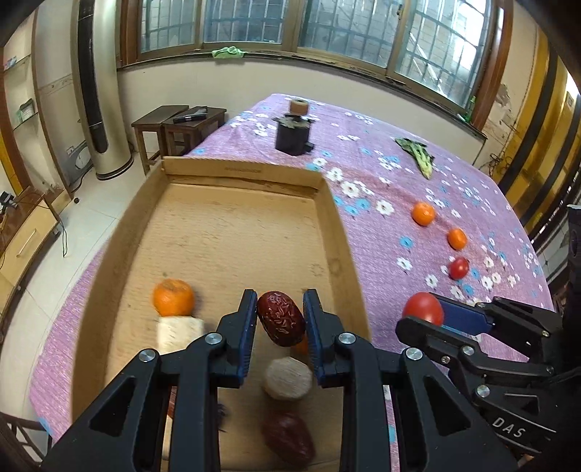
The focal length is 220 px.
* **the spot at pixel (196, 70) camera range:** 110.4 centimetres
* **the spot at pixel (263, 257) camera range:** 21.3 centimetres
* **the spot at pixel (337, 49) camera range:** 101.5 centimetres
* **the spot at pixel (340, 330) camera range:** 8.5 centimetres
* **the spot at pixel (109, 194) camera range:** 130.9 centimetres
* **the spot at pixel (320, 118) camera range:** 51.5 centimetres
